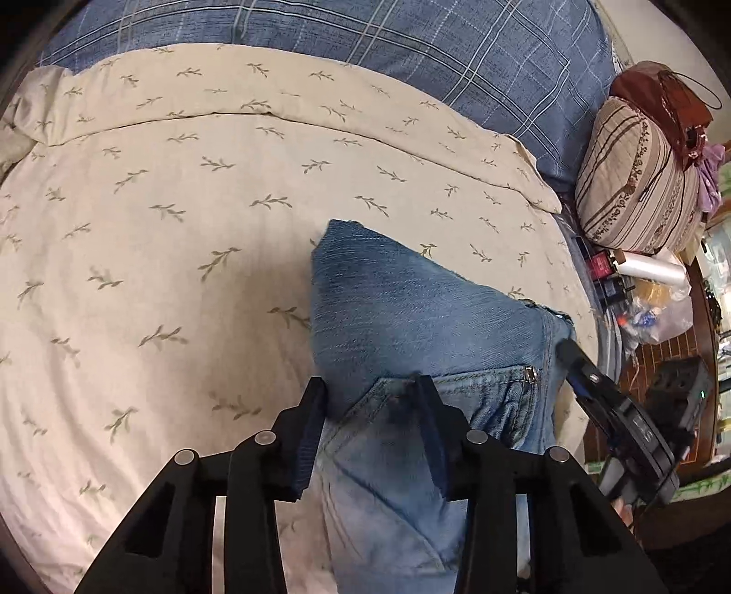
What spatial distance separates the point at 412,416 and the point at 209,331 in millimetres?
107

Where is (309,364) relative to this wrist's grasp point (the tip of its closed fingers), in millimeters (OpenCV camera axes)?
(-31, -2, 19)

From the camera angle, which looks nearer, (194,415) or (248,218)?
(194,415)

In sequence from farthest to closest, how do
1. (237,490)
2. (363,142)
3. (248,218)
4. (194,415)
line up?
(363,142) → (248,218) → (194,415) → (237,490)

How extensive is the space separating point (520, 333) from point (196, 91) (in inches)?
12.52

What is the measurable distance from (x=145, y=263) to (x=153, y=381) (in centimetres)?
6.4

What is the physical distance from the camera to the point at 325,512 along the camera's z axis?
0.128 metres

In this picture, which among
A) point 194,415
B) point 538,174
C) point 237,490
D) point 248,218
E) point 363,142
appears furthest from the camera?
point 538,174

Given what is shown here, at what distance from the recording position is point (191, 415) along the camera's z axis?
0.366 feet

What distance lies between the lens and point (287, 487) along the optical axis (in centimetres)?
6.4

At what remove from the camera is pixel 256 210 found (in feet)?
0.531

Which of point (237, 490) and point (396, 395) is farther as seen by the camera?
point (396, 395)

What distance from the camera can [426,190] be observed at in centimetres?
24.6

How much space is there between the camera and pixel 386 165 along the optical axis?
232 mm

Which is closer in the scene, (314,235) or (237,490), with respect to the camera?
(237,490)

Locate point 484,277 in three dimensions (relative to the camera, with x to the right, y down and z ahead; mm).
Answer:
(109, -26, 247)

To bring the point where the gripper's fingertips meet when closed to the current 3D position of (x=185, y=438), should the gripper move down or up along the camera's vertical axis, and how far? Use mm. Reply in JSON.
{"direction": "down", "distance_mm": 31}

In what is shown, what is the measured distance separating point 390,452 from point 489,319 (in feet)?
0.292

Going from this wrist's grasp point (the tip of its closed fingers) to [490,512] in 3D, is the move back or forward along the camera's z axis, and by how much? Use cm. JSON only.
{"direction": "back", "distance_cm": 8.3}

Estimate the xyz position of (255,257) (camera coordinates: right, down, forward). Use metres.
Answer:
(-0.064, -0.027, 0.152)

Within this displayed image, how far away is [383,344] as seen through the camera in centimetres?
12.6

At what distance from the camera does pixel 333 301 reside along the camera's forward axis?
134 mm

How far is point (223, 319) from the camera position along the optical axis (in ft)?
0.438

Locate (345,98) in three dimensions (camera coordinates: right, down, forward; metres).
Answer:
(-0.022, -0.206, 0.226)

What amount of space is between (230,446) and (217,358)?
1.78 inches

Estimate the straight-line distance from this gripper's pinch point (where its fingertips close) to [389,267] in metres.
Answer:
0.055

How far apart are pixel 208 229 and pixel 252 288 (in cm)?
4.7
